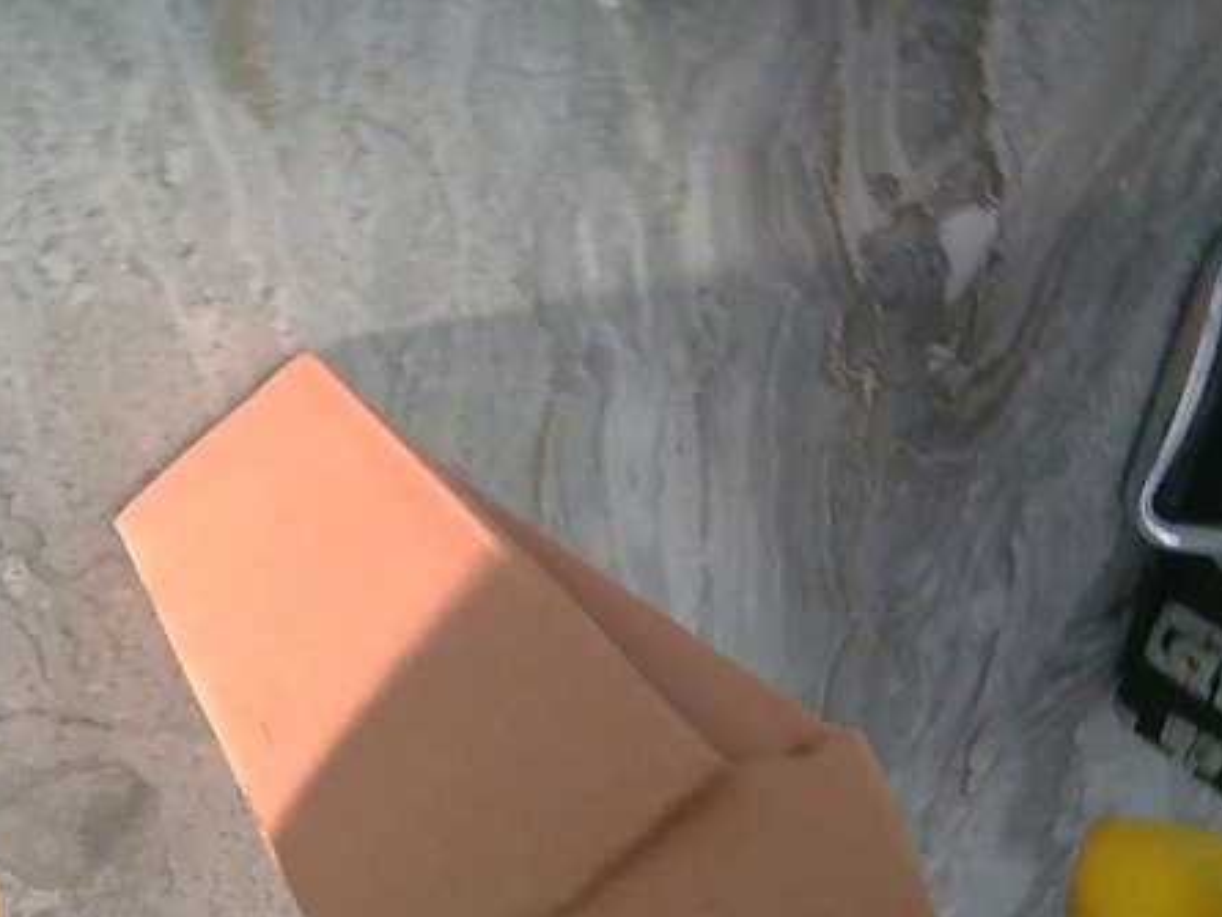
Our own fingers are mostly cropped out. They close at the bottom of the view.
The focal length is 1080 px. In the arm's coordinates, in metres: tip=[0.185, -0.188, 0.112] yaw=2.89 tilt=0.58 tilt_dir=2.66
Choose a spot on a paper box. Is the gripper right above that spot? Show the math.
Paper box: pixel (440, 728)
Spot straight below the gripper: (475, 823)
Gap right in the image ≈ 0.004 m
Gap up in the image ≈ -0.002 m
Image right, in the arm's axes = (cos(yaw), sin(yaw)) = (cos(2.89), sin(2.89)) = (-0.969, 0.249)
Image up, in the arm's axes = (-sin(yaw), cos(yaw)) = (-0.249, -0.969)
Move = gap right × image right + gap up × image up = 0.004 × (-0.969, 0.249) + (-0.002) × (-0.249, -0.969) = (-0.003, 0.003) m
Goal = tip + move = (0.185, -0.188) + (-0.003, 0.003) = (0.182, -0.185) m
Distance to move = √((-0.003)² + 0.003²) = 0.004 m
Lined up (within 0.02 m)? 0.004 < 0.02, so yes
